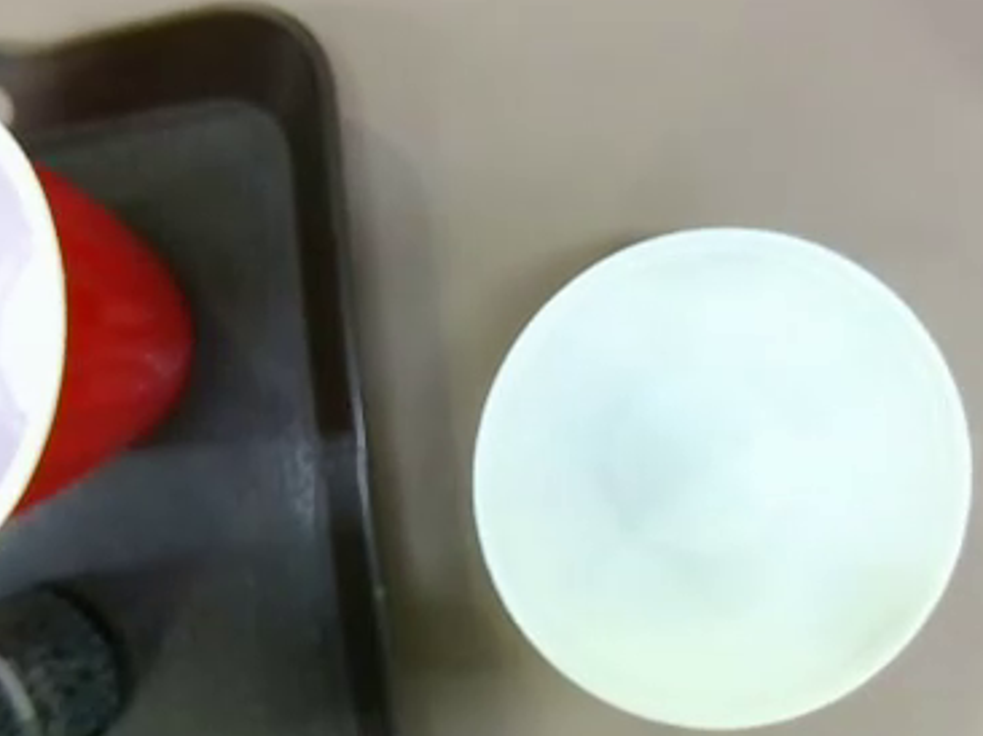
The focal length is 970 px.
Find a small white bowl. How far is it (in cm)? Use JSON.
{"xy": [723, 474], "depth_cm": 24.1}
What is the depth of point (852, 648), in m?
0.23
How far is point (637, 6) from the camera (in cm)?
23.8
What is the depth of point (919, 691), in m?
0.26
